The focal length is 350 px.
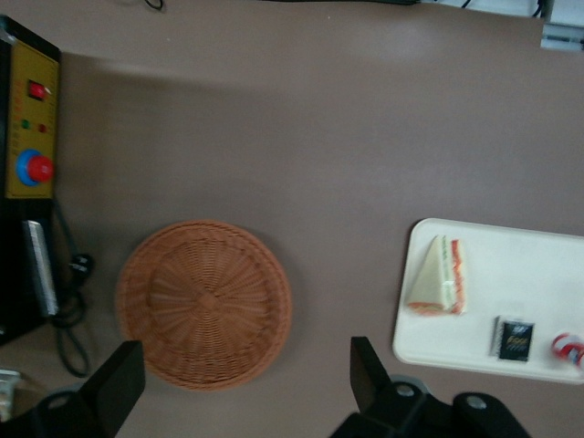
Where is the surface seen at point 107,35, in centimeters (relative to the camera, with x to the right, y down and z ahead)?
(-32.4, -32.6, 60.7)

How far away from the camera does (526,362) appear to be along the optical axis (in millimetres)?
644

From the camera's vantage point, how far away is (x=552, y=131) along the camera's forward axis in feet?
2.02

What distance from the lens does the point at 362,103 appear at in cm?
61.4

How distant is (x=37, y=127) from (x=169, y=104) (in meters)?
0.21

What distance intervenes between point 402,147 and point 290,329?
1.258 feet

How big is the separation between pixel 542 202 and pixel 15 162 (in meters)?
0.86

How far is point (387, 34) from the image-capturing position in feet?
1.98

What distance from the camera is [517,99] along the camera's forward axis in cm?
61.1

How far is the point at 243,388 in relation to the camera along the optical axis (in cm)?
65.7

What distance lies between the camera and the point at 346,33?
0.60m

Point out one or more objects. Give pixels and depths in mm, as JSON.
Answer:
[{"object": "reddish-brown wicker basket", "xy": [205, 304], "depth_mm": 633}, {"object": "sandwich", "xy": [438, 278], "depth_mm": 623}, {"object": "cream tray", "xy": [511, 275], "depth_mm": 636}]

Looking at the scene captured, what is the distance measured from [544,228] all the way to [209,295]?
2.003ft

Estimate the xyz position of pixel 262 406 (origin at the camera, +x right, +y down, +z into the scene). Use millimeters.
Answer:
(-60, 342, 660)

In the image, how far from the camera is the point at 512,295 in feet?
2.10
